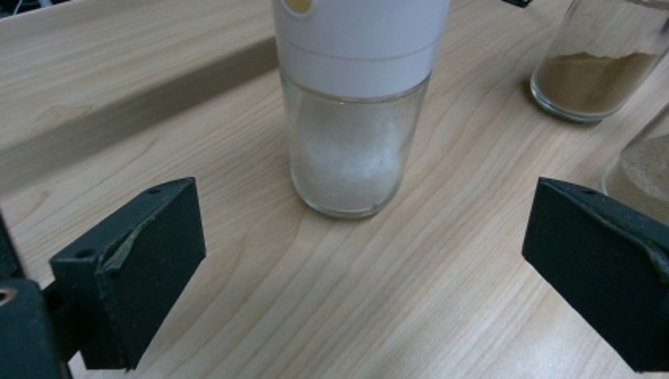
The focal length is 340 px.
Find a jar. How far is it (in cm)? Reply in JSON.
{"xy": [594, 79], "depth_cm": 22.0}
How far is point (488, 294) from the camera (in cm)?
16.7
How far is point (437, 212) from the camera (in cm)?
18.9
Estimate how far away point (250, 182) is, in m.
0.196
